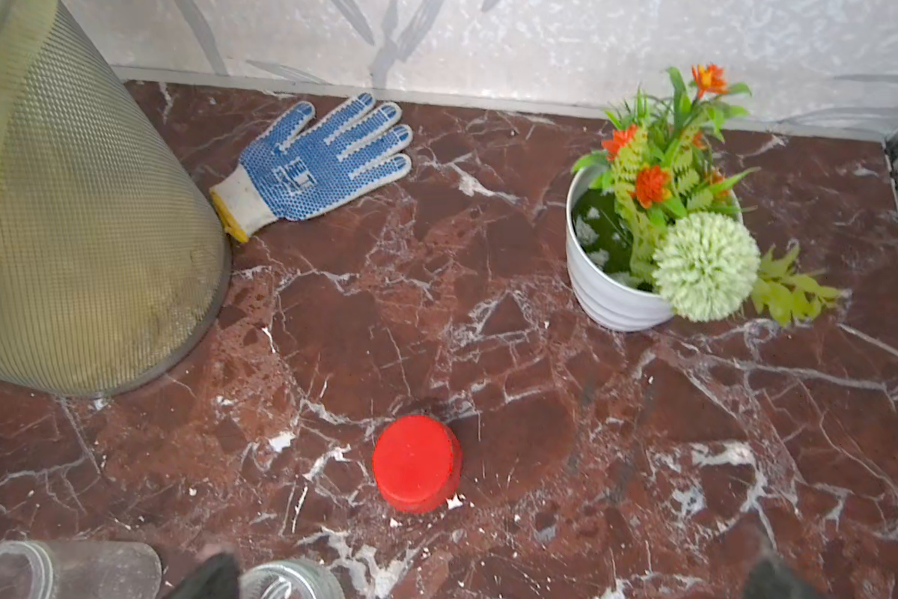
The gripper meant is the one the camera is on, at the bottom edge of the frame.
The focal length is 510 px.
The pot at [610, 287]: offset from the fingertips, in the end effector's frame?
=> 8.7 centimeters right; 7.5 centimeters down; 26.9 centimeters forward
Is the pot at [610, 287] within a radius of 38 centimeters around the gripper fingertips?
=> Yes
